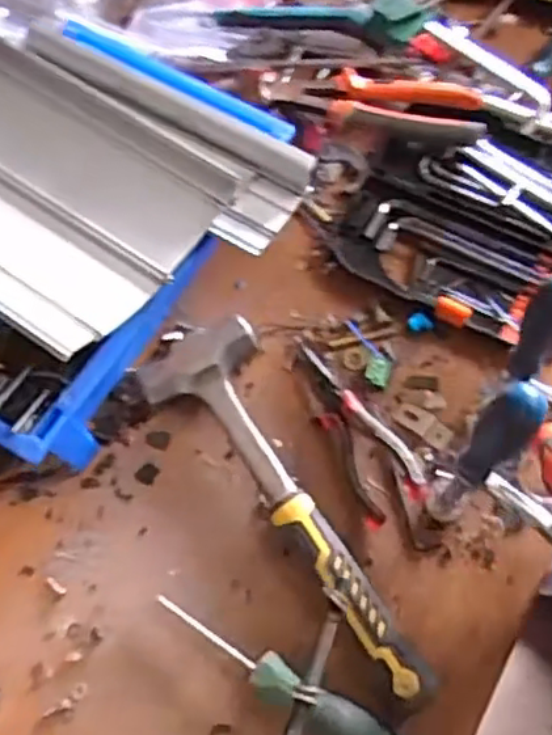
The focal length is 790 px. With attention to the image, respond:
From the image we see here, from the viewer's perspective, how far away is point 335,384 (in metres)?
0.60

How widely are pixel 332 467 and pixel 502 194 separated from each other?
26.6cm

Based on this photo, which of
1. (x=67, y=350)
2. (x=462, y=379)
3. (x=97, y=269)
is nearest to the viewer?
(x=67, y=350)

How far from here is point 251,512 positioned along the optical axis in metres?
0.58

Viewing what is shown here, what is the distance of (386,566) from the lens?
56.0 centimetres

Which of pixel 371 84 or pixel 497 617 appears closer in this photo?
pixel 497 617

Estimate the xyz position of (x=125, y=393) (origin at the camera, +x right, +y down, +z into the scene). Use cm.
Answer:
(-11.4, 1.8, 62.3)

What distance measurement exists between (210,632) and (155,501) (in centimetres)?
9.9

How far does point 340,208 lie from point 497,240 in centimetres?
13.7

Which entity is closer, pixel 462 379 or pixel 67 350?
pixel 67 350

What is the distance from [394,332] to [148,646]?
11.18 inches

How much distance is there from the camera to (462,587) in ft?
1.82

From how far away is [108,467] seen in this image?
598 mm

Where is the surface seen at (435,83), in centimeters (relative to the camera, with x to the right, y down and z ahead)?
(14.2, -25.3, 67.6)

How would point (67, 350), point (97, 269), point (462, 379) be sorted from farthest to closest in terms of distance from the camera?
point (462, 379)
point (97, 269)
point (67, 350)

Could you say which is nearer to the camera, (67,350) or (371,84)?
(67,350)

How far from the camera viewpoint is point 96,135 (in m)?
0.56

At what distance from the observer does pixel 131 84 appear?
0.59 m

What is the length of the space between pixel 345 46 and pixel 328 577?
47.2 cm

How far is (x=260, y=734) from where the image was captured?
0.53m

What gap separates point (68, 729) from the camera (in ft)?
1.76

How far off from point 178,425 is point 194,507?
63mm

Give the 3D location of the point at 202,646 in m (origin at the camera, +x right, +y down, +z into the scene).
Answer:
(-0.047, 0.183, 0.550)
